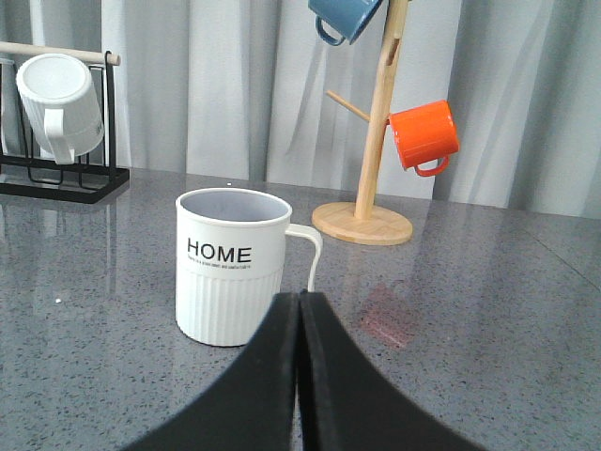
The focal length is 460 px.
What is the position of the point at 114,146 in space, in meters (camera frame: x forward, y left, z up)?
(0.647, 0.255, 0.095)

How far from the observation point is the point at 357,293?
430 mm

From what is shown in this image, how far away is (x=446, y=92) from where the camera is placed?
0.699 m

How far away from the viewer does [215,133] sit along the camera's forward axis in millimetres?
753

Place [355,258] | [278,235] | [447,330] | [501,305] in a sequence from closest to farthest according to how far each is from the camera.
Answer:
[278,235] → [447,330] → [501,305] → [355,258]

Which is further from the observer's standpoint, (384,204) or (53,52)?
(384,204)

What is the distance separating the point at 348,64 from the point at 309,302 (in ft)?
2.150

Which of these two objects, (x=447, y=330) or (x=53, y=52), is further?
(x=53, y=52)

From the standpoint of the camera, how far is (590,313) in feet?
1.471

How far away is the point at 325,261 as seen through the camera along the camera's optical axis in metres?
0.490

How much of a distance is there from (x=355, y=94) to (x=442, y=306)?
0.405 metres

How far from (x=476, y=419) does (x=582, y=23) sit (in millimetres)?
638

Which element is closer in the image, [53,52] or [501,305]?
[501,305]

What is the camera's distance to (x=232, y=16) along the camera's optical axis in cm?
69.0

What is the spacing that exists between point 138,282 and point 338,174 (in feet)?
1.439

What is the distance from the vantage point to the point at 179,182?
69.6 cm

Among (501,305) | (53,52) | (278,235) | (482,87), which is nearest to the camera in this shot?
(278,235)

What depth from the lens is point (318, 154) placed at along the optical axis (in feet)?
2.502

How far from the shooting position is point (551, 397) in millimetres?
318

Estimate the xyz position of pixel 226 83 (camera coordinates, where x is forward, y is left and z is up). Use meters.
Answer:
(0.723, 0.110, 0.205)

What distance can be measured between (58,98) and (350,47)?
40.8 cm

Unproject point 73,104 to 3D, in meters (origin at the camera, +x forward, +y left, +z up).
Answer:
(0.529, 0.254, 0.124)

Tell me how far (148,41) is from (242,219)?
0.482m
